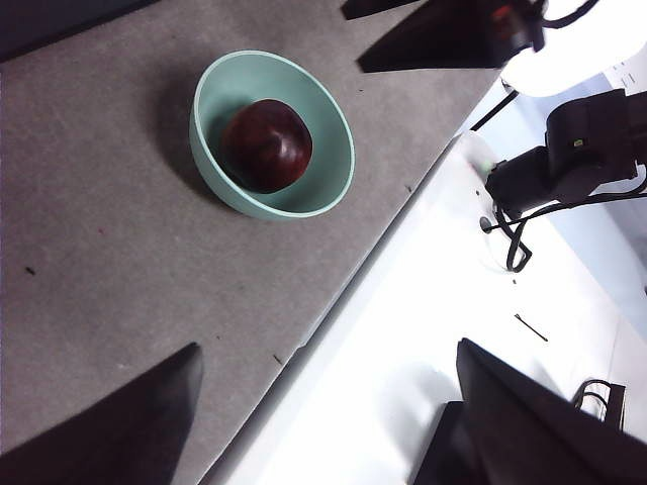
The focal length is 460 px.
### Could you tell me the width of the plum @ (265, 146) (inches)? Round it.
2 in

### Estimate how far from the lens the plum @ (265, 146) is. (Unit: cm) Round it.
30 cm

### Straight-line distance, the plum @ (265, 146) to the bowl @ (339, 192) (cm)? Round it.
6 cm

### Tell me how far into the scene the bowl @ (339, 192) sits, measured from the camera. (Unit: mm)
320 mm

